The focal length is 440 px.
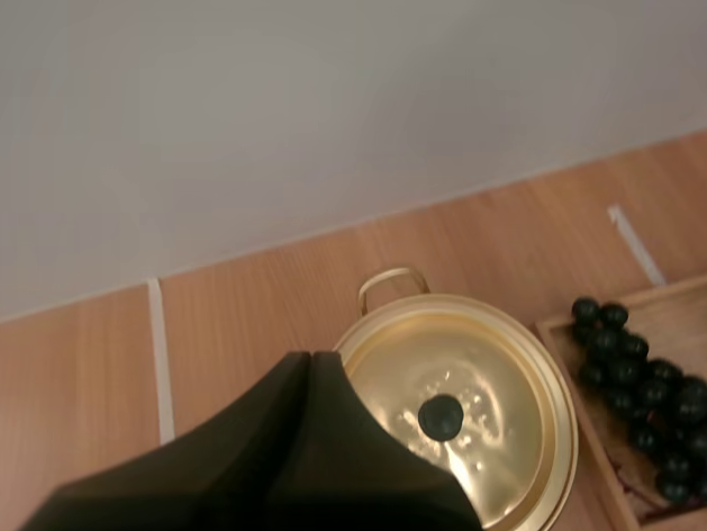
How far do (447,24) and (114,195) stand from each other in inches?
12.87

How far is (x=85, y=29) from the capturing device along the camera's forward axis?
0.29 meters

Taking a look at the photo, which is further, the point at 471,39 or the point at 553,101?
the point at 553,101

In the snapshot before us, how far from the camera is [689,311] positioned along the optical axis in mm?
435

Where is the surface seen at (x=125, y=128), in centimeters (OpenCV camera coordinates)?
(-18.2, -10.9, 35.1)

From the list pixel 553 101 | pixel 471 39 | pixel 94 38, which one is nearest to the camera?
pixel 94 38

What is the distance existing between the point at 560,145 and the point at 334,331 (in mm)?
345

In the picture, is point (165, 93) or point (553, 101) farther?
point (553, 101)

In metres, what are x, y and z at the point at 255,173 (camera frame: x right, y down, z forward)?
(-0.094, -0.089, 0.425)

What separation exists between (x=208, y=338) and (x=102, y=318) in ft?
0.43

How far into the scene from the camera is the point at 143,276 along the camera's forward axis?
0.51 metres

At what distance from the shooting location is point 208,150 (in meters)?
0.39

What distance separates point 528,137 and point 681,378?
0.28m

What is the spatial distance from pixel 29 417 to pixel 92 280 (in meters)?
0.15

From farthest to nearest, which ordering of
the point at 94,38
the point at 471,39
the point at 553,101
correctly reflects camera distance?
the point at 553,101 → the point at 471,39 → the point at 94,38

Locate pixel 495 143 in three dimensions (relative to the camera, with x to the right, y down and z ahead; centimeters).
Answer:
(15.8, -13.6, 48.1)

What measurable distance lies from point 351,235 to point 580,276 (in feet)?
0.86

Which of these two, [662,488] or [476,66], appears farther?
[476,66]

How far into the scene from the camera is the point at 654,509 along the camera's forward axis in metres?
0.34

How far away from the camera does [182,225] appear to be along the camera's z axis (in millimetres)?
456

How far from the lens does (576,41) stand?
0.40 metres

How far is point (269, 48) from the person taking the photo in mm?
329

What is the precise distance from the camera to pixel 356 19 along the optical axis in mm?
329
